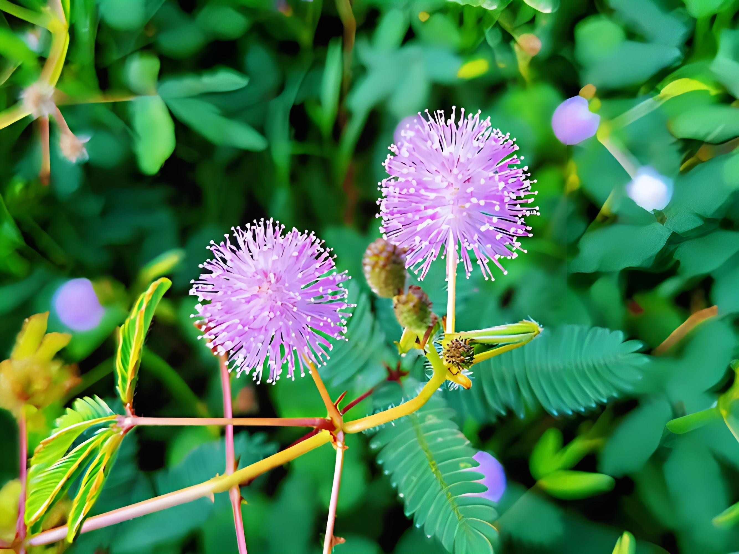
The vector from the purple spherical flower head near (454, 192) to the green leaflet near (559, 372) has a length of 2.7 centimetres.
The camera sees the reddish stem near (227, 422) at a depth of 7.5 centimetres.
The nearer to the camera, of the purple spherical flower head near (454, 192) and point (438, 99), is the purple spherical flower head near (454, 192).
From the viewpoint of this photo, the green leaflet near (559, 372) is 8.2 centimetres away.
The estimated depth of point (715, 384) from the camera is 8.3 centimetres.
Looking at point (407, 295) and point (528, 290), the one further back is point (528, 290).
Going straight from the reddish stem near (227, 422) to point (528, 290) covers 4.5 centimetres.
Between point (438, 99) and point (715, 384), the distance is 5.5 centimetres.
